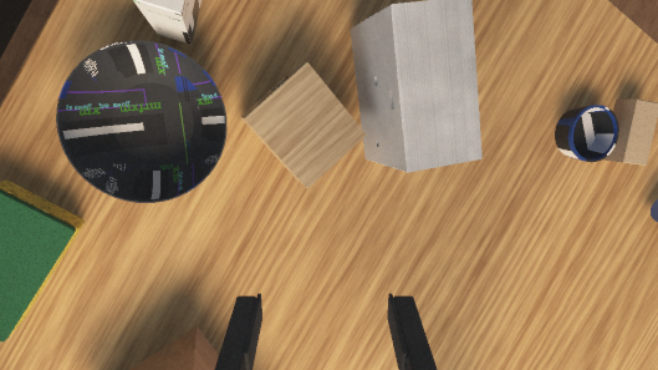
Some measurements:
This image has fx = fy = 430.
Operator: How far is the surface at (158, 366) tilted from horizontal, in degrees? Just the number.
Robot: 90
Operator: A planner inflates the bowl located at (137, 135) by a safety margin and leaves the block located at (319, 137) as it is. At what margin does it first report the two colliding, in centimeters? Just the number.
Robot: 1.3
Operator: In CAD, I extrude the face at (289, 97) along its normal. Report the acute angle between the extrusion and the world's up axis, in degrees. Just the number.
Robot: 0
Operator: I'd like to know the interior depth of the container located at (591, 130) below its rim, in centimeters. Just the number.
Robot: 2.2
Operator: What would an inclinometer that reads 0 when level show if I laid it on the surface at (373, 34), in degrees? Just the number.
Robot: 90
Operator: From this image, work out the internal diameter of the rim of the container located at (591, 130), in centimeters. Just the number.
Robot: 5.1
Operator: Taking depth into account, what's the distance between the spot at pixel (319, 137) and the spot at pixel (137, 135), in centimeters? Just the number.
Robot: 14.8
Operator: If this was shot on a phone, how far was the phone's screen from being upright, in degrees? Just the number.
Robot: 72
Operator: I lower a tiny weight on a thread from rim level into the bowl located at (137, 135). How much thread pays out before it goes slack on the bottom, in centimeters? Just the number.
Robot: 4.5
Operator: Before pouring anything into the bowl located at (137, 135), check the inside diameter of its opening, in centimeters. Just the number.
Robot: 11.3
